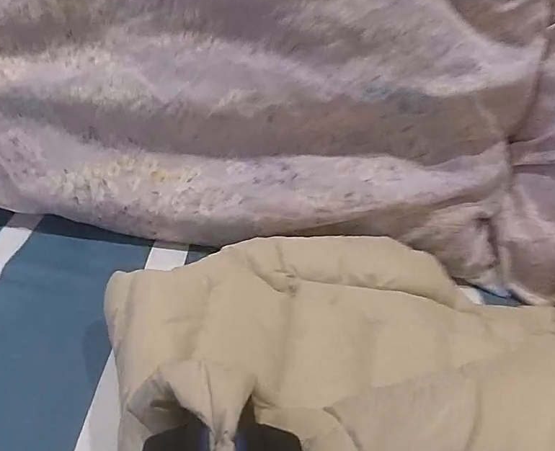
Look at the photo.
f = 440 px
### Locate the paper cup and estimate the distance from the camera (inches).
Not in view

### Give the pixel coordinates of the crumpled lilac duvet.
(x=210, y=62)

